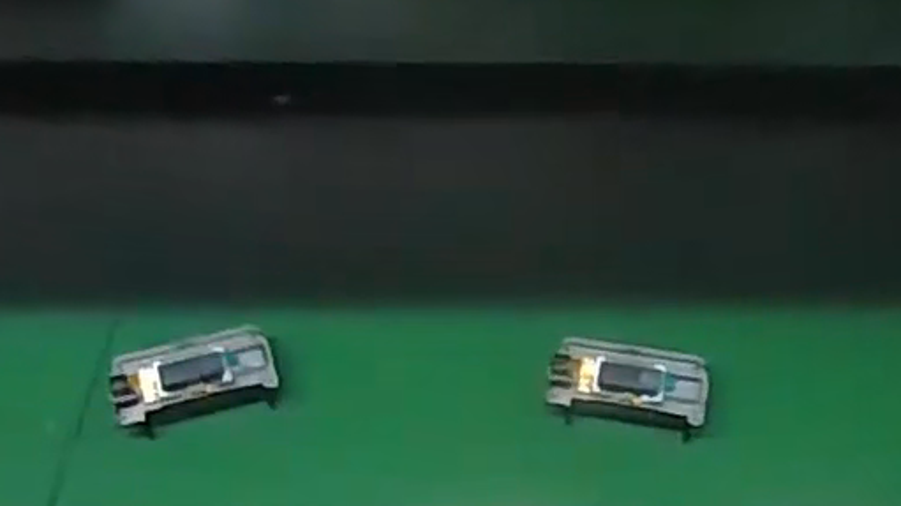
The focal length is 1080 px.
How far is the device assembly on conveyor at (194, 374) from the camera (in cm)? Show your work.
Edges: (110, 402), (276, 358)
Actual size: about 7.8 cm
Apparent size = sqrt((276 - 110)^2 + (402 - 358)^2) = 172 px
Depth = focal length * actual size / apparent size = 1080 * 7.8 / 172 = 49.0 cm
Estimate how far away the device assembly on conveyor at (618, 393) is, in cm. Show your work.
Edges: (546, 370), (708, 400)
Actual size: about 7.5 cm
Apparent size = sqrt((708 - 546)^2 + (400 - 370)^2) = 165 px
Depth = focal length * actual size / apparent size = 1080 * 7.5 / 165 = 49.1 cm
